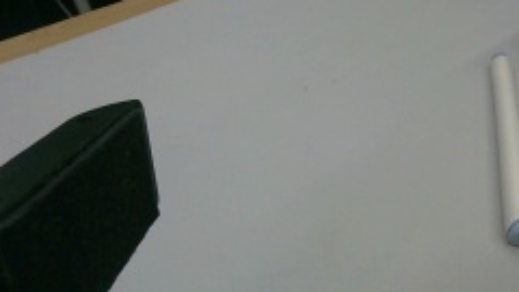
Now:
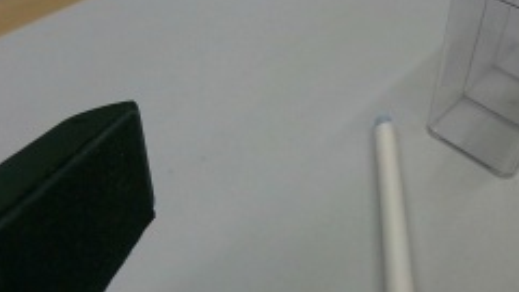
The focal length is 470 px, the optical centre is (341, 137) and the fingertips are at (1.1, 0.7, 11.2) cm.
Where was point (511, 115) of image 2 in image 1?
out of view
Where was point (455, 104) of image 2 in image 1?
out of view
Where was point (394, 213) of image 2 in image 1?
[509, 117]
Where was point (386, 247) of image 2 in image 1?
[501, 142]
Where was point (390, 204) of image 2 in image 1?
[506, 111]
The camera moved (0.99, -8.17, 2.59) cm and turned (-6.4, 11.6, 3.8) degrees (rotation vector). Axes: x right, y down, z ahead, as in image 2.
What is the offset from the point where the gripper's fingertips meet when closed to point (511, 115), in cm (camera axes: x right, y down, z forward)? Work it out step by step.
In image 1: out of view, so can't triangulate
Depth by eye ≈ 23.9 cm
Right of the camera = (x − centre x) × depth / focal length = (511 − 341) × 23.9 / 470 = 8.6 cm
Down from the camera = (y − centre y) × depth / focal length = (115 − 137) × 23.9 / 470 = -1.1 cm
Offset = (right, down, depth) − fingertips = (8.6, -1.1, 23.9) − (1.1, 0.7, 11.2) = (7.5, -1.8, 12.7) cm
Is that point where the fingertips would close? no
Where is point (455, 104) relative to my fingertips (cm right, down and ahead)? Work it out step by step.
In image 1: out of view, so can't triangulate
Depth by eye ≈ 25.9 cm
Right of the camera = (x − centre x) × depth / focal length = (455 − 341) × 25.9 / 470 = 6.3 cm
Down from the camera = (y − centre y) × depth / focal length = (104 − 137) × 25.9 / 470 = -1.8 cm
Offset = (right, down, depth) − fingertips = (6.3, -1.8, 25.9) − (1.1, 0.7, 11.2) = (5.2, -2.5, 14.7) cm
Is that point where the fingertips would close? no
